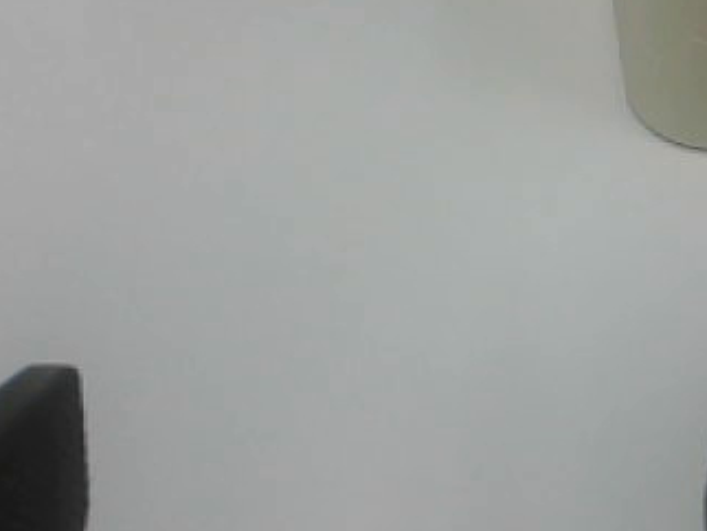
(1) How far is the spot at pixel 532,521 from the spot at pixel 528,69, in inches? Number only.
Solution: 8.2
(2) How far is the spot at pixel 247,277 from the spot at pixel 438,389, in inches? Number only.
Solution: 3.3
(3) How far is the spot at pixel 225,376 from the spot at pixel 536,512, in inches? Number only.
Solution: 4.6
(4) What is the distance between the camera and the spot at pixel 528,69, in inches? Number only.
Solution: 19.1
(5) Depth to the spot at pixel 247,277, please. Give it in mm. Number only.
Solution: 415
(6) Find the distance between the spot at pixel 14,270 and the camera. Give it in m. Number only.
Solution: 0.412
